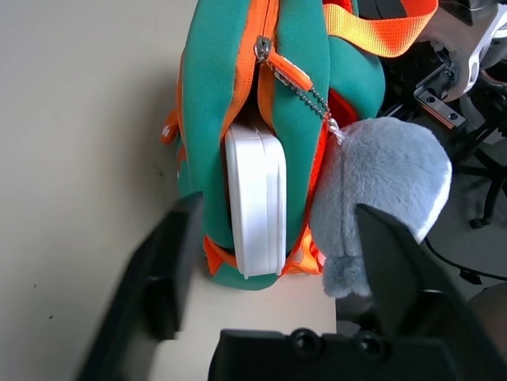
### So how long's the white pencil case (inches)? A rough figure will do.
4 in

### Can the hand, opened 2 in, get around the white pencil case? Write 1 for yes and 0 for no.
1

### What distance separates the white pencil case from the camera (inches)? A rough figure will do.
7 in

